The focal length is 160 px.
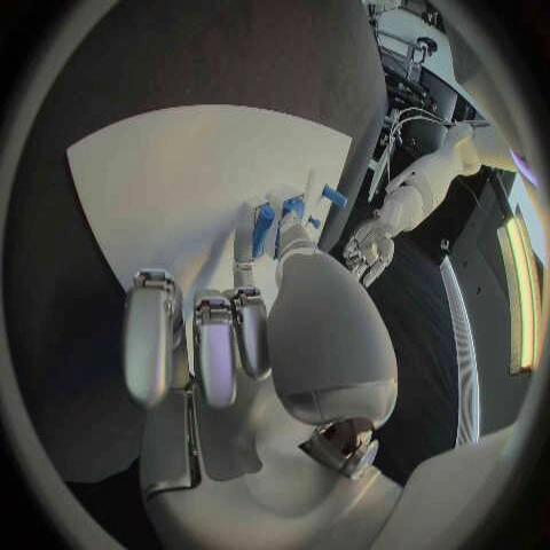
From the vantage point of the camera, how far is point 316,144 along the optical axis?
18.1 centimetres

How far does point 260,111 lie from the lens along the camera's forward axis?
98 millimetres

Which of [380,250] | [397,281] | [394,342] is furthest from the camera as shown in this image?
[397,281]

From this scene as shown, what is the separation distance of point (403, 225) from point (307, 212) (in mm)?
265

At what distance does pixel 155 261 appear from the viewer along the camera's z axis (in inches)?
3.62

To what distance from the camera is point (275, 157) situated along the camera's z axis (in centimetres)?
13.7

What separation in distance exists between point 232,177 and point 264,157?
0.037 metres

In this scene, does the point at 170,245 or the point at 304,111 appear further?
the point at 304,111

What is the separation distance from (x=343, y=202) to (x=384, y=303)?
3.946ft

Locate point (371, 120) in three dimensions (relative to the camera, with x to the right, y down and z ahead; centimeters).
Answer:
(29.7, -36.4, 31.5)

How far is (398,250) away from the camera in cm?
154.0

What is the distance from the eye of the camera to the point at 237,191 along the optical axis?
12.4 centimetres

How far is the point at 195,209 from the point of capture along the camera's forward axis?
10.1cm

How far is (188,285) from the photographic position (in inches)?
5.11

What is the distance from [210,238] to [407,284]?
185.0 centimetres

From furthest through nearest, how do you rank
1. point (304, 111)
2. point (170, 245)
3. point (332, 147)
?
point (332, 147) > point (304, 111) > point (170, 245)

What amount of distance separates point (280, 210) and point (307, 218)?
0.434ft

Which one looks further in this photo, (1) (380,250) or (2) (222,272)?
(1) (380,250)

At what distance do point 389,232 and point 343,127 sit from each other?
8.91 inches

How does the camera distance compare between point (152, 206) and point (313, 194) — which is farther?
point (313, 194)

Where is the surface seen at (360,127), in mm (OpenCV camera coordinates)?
(218, -288, 278)

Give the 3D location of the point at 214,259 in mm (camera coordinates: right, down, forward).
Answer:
(-54, -11, 141)

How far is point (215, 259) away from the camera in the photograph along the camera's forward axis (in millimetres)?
143
